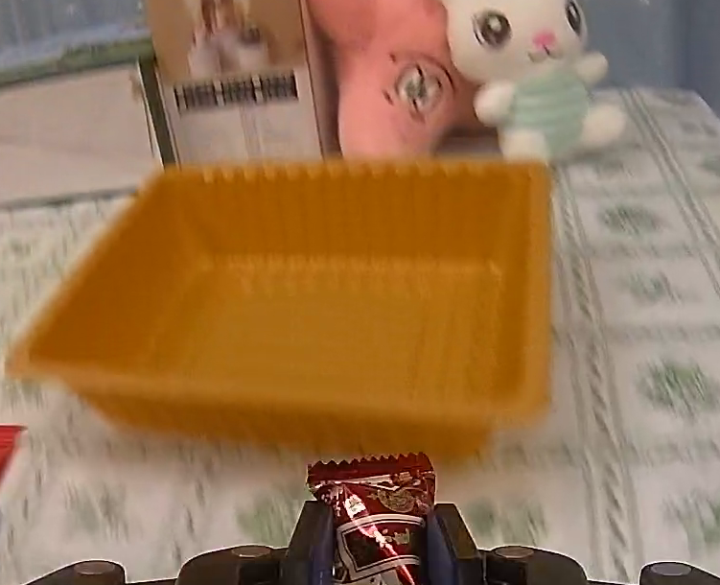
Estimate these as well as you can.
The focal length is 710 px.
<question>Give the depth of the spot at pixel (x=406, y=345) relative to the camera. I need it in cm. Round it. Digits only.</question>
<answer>41</answer>
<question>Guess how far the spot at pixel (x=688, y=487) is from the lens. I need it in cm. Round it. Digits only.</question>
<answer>30</answer>
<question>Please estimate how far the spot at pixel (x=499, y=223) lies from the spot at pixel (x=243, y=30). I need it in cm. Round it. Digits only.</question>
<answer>27</answer>
